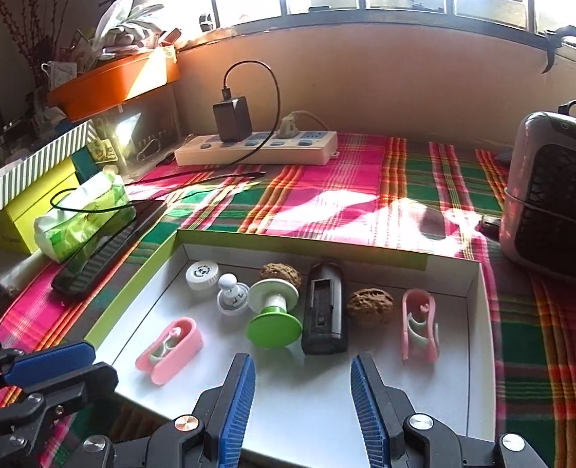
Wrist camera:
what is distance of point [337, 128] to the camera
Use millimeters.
536
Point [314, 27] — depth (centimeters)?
45.4
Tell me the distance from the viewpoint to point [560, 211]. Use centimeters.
16.8
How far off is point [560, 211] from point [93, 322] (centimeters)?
38.9
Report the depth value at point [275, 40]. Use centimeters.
49.0
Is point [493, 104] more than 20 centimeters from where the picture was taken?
yes
